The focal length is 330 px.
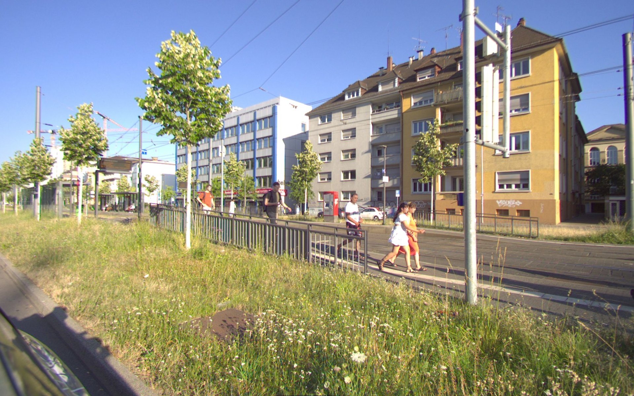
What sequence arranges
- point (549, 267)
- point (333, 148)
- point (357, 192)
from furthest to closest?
point (333, 148) > point (357, 192) > point (549, 267)

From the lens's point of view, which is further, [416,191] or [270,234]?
[416,191]

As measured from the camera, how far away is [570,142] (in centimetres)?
3405

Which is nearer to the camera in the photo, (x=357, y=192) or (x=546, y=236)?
(x=546, y=236)

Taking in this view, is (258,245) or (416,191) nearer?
(258,245)

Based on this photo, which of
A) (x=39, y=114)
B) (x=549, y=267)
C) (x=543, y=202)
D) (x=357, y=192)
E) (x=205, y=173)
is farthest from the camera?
(x=205, y=173)

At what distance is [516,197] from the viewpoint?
1146 inches

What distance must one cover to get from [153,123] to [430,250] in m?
8.63

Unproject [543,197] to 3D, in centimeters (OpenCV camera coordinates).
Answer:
(1953, 4, 2784)

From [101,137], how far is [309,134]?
119ft

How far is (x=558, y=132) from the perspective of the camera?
2928 centimetres

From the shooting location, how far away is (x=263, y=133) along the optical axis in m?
56.8

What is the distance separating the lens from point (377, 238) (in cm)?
1419

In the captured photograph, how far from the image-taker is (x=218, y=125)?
8094 millimetres

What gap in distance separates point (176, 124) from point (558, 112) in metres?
33.9

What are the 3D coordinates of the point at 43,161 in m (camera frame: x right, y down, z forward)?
(-17.29, -2.20, 21.19)

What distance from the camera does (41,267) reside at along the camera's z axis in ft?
21.7

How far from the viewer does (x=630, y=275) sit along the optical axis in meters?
6.65

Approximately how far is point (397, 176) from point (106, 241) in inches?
1424

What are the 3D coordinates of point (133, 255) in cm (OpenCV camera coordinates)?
(-432, 137, 796)

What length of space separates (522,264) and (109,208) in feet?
185

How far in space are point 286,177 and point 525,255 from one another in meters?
48.6

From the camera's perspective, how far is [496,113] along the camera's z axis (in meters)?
6.17
